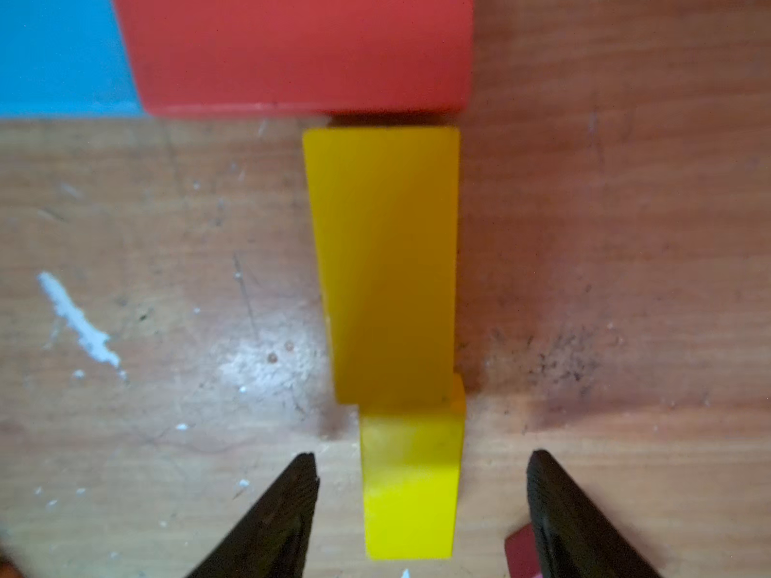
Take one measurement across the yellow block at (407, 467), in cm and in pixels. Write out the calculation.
Physical size ≈ 2.7 cm
Edge pixels: (362, 469), (459, 466)
Size in pixels = √((459 − 362)² + (469 − 466)²) = 97 px
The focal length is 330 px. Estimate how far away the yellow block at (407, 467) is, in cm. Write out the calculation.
Distance from the camera = focal length × physical size / size in pixels = 330 × 2.7 / 97 = 9.2 cm
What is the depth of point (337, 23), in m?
0.058
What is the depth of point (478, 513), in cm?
12.0
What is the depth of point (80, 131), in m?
0.076
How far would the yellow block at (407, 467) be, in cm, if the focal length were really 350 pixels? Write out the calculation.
Distance from the camera = focal length × physical size / size in pixels = 350 × 2.7 / 97 = 9.7 cm
